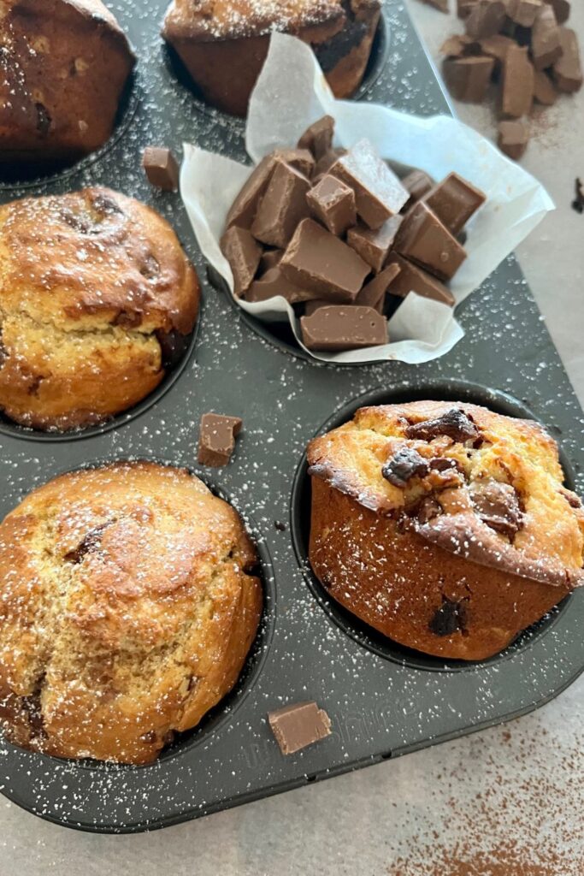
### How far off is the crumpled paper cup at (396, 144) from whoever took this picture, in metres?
0.245 metres

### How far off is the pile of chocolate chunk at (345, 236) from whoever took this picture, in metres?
0.225 metres

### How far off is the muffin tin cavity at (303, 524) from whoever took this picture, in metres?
0.223 metres

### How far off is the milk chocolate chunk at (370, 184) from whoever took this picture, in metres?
0.218 metres

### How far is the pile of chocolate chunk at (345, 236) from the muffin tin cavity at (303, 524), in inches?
2.9 inches

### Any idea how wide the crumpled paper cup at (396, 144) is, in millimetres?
91 millimetres

